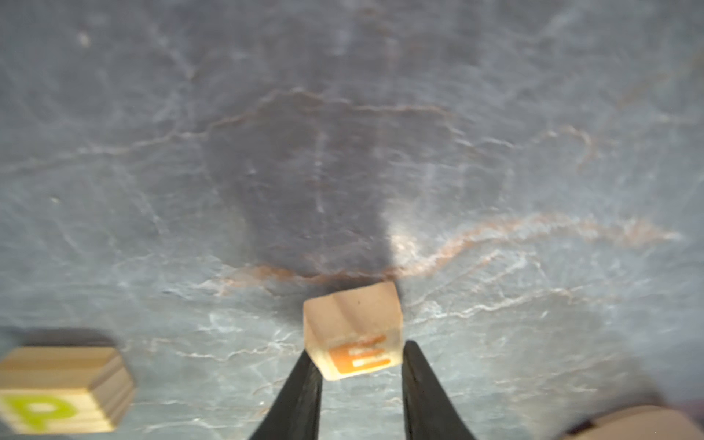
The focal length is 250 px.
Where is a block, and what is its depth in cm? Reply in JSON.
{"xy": [353, 321], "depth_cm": 8.0}
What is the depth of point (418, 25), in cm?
5.3
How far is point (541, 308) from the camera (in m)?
0.110
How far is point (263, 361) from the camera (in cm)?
10.6
